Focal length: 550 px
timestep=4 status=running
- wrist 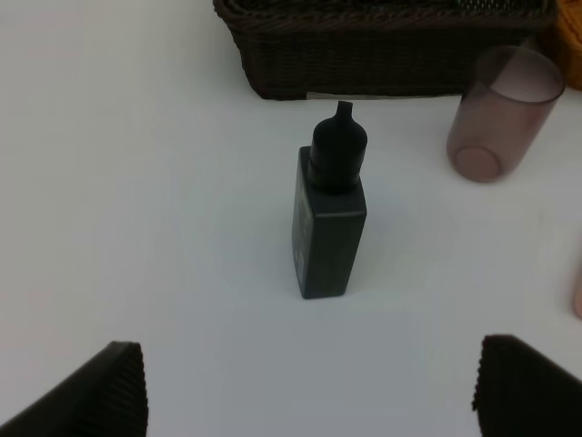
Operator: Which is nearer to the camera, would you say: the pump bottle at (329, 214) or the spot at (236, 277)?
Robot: The pump bottle at (329, 214) sits closer.
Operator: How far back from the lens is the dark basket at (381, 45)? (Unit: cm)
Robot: Approximately 49 cm.
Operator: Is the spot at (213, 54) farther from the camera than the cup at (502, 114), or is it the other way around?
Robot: My answer is the spot at (213, 54).
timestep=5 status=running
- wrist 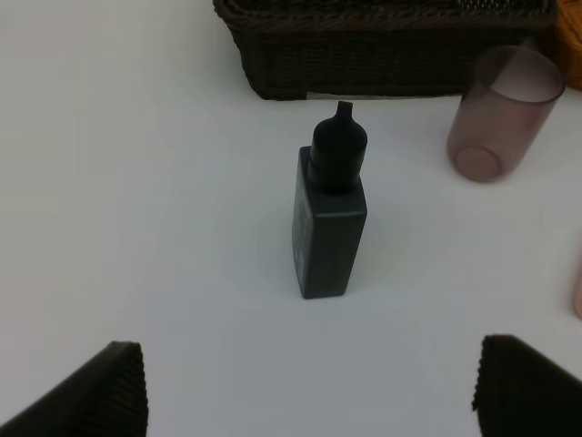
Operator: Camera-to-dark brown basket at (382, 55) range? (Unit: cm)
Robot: It's roughly 50 cm from the lens.
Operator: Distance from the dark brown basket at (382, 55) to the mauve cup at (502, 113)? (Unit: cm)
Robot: 13 cm or so.
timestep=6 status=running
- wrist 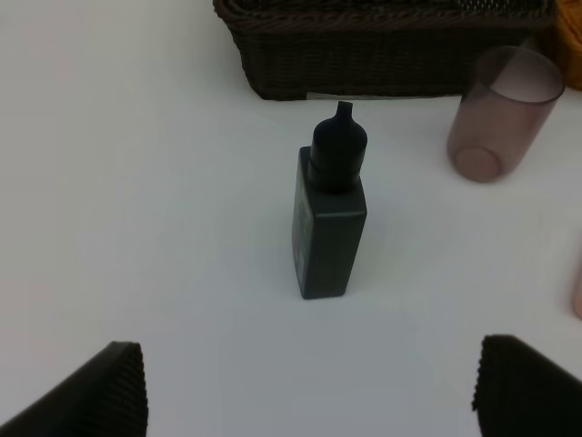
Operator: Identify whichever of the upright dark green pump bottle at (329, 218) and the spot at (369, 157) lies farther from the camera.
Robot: I'd go with the spot at (369, 157).
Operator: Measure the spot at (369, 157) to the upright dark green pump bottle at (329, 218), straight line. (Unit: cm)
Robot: It comes to 19 cm.
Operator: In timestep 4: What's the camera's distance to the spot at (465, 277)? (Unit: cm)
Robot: Estimated at 43 cm.
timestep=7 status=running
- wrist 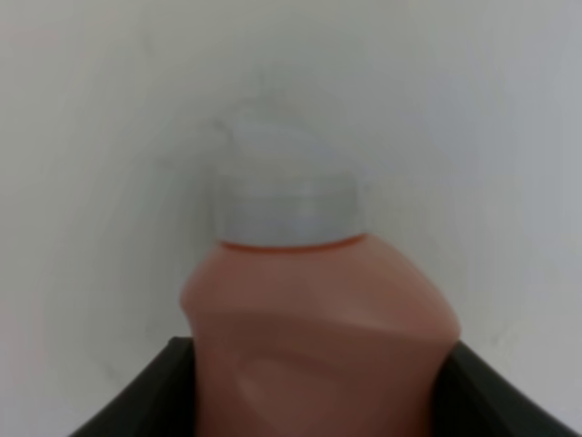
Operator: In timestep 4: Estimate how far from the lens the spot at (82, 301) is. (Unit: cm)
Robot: Around 40 cm.
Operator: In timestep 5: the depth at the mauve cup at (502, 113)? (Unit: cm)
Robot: I'd say 43 cm.
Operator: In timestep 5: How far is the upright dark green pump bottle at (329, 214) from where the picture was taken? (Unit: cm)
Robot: Looks like 33 cm.
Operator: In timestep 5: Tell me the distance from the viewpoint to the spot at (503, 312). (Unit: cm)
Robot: Maybe 42 cm.
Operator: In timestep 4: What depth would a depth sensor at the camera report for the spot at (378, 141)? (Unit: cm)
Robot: The depth is 52 cm.
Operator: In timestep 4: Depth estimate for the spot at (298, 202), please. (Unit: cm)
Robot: I'd estimate 38 cm.
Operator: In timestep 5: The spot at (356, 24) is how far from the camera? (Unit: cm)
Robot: Roughly 45 cm from the viewpoint.
